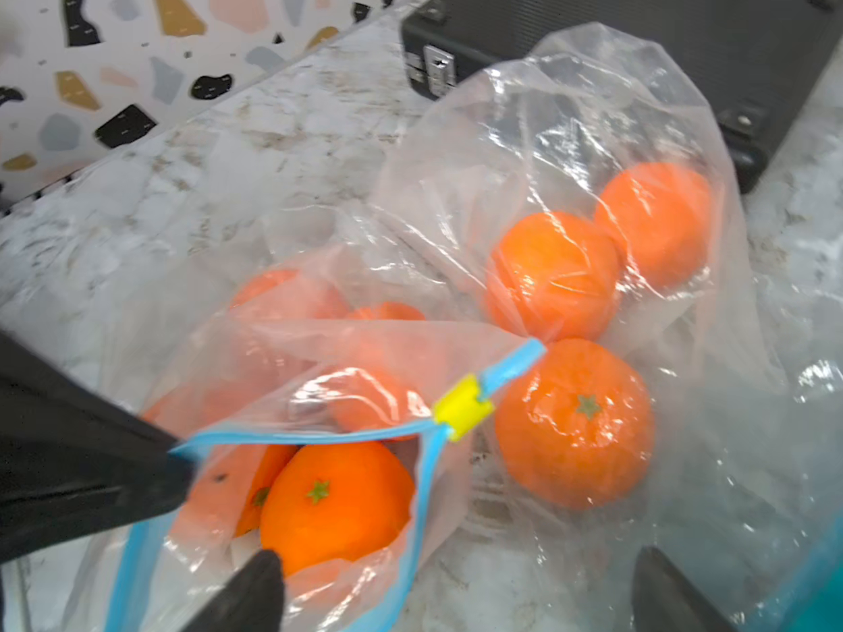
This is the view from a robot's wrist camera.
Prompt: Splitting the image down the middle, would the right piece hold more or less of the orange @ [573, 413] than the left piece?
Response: more

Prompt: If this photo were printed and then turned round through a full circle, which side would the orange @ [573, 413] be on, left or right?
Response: right

